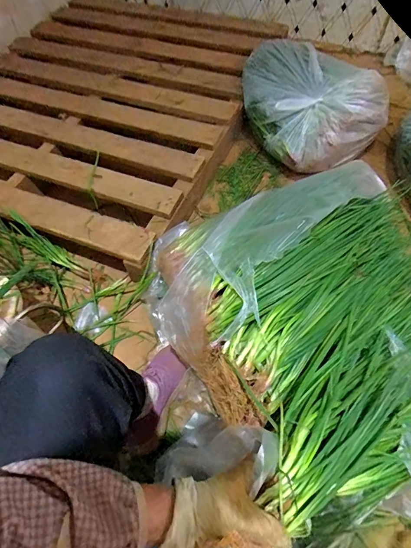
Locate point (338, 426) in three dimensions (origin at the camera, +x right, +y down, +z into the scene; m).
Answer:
(0.163, 0.187, 0.414)

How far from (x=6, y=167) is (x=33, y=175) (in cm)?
12.8

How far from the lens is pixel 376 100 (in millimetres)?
908

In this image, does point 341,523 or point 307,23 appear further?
point 307,23

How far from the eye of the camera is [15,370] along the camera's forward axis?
0.355 metres

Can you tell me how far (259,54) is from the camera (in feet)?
3.391

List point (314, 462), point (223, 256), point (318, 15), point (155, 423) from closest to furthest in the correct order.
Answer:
point (314, 462) < point (223, 256) < point (155, 423) < point (318, 15)

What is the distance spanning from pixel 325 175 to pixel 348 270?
0.200 m

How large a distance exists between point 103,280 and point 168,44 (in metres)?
0.889

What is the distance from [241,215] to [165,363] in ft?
1.111

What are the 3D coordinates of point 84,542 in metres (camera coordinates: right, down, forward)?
(-0.095, 0.210, 0.265)

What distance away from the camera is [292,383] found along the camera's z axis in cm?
54.4

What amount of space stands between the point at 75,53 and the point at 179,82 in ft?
1.263

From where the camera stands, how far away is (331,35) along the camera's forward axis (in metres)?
1.367

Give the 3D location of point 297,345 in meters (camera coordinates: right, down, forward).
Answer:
(0.148, 0.115, 0.541)

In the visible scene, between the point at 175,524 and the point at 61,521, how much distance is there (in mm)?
102

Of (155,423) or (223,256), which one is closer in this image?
(223,256)

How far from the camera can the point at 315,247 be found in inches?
22.25

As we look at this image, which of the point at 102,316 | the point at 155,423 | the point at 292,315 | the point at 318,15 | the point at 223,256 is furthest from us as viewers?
the point at 318,15

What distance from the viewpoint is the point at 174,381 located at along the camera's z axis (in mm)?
715

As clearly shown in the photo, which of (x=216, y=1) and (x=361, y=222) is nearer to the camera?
(x=361, y=222)

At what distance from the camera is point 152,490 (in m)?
0.325

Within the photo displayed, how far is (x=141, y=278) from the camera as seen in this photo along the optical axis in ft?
2.755
